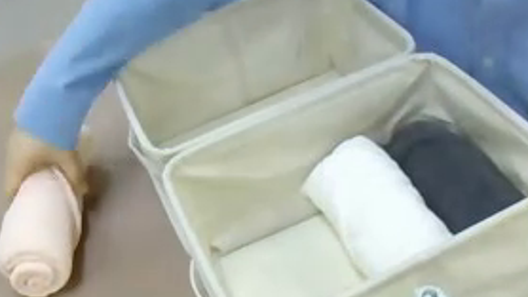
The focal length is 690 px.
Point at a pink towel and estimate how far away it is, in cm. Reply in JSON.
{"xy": [40, 235], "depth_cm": 67.1}
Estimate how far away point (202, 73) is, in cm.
79.7
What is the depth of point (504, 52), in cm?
56.9
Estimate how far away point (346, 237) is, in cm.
58.9
